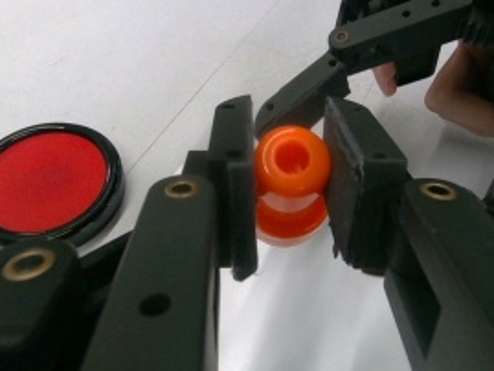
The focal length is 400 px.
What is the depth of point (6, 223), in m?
0.171
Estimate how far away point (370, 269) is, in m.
0.092
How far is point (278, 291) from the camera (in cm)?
17.7
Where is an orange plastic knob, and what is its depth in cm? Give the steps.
Pixel: (291, 151)
Endpoints: (292, 127), (292, 243)
Size in pixels = 243 - 127 = 116 px
Actual size ≈ 3.1 cm
Depth = focal length * actual size / size in pixels = 400 * 3.1 / 116 = 10.7 cm
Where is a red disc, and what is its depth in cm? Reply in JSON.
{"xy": [43, 182], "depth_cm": 18.4}
